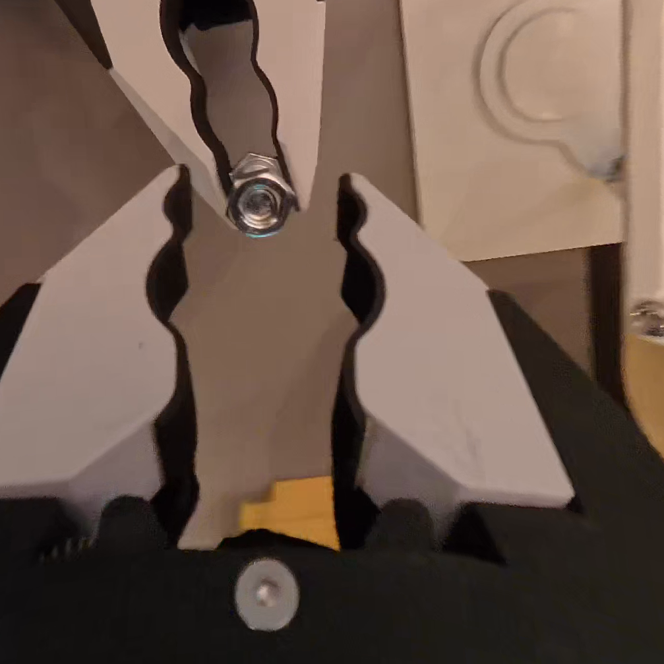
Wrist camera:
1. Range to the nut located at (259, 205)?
15.9 cm
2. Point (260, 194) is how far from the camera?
15.8 cm
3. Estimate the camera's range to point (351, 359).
8.4 cm
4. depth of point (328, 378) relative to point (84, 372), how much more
30.5 cm
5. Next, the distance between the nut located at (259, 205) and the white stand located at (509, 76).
22.9 cm
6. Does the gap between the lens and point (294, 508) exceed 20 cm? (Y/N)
Y
